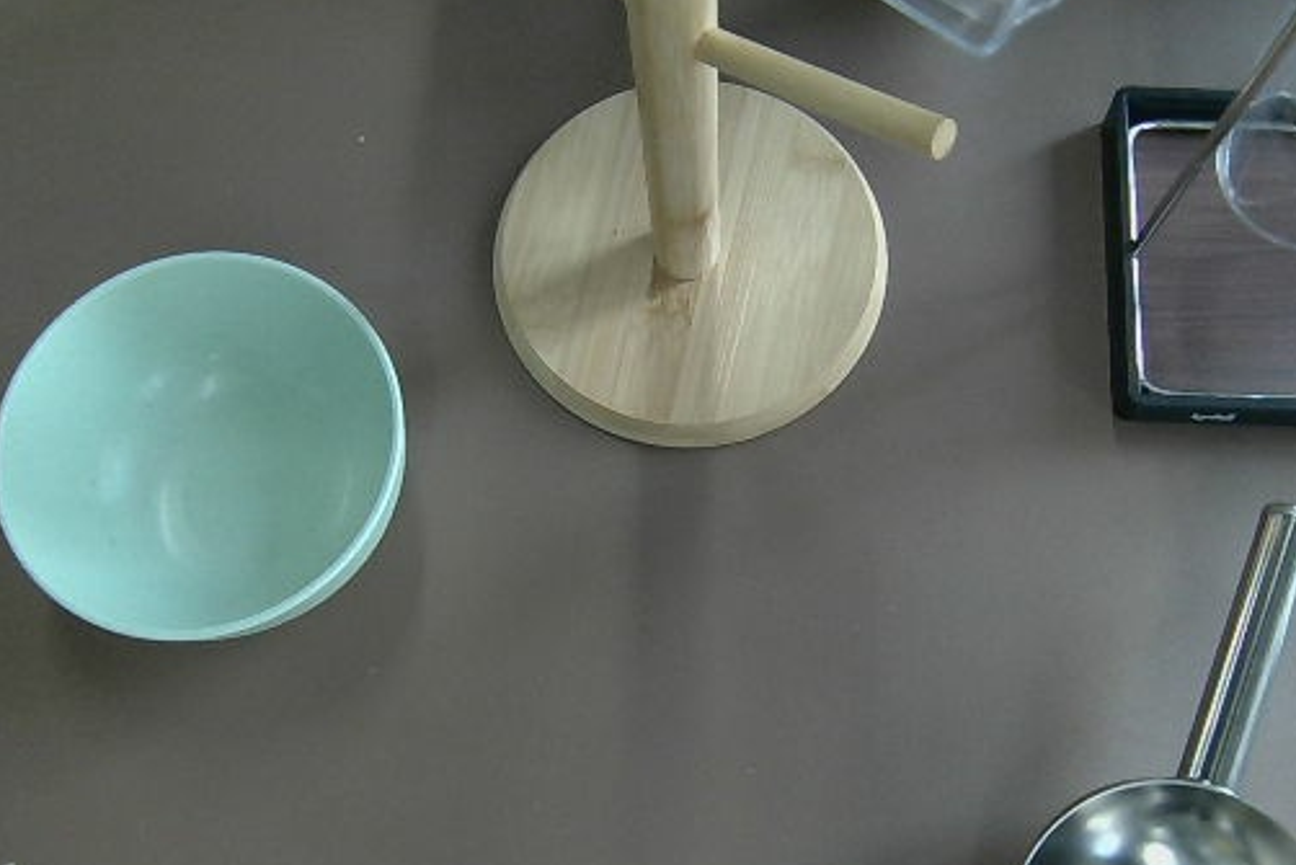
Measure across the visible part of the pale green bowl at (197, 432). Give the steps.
Actual size ~ 13.1 cm
Edges: (198, 254), (198, 639)
Size in pixels = 639 - 254 = 385 px
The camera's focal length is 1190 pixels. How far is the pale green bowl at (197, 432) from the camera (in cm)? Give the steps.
Depth = focal length * actual size / size in pixels = 1190 * 13.1 / 385 = 40.5 cm
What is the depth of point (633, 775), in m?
0.418
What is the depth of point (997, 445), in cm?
44.5
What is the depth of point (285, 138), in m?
0.478
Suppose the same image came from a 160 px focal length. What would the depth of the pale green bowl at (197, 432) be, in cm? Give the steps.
Depth = focal length * actual size / size in pixels = 160 * 13.1 / 385 = 5.4 cm
